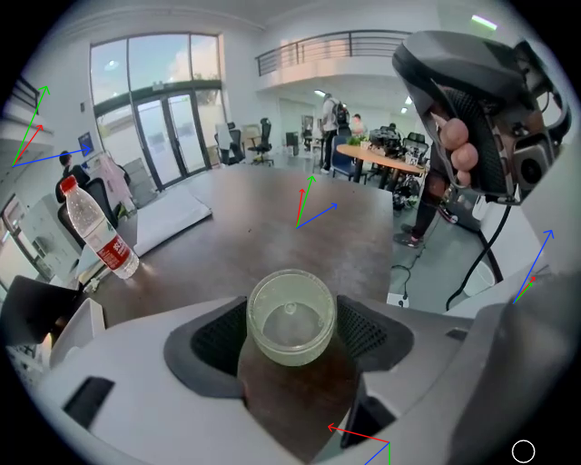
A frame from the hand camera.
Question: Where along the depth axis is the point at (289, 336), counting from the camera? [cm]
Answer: about 11.2 centimetres

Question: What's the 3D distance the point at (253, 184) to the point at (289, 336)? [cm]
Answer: about 45.9 centimetres

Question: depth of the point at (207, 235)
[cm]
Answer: about 26.9 centimetres

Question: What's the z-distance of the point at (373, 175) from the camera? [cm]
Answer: about 272.0 centimetres

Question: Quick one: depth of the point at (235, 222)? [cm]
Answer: about 30.2 centimetres

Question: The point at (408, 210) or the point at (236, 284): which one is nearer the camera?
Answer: the point at (236, 284)

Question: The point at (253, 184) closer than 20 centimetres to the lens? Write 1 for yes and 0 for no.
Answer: 0

